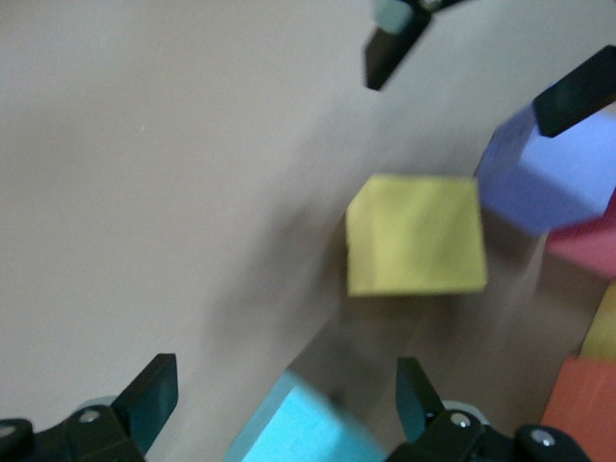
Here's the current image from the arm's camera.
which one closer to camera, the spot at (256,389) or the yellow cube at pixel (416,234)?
The yellow cube at pixel (416,234)
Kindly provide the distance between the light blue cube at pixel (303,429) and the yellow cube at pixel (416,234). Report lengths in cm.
11.0 centimeters
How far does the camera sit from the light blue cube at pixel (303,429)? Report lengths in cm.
17.3 centimeters
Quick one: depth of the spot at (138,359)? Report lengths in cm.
22.4 centimeters
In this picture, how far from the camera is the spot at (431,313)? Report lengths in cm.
25.0 centimeters
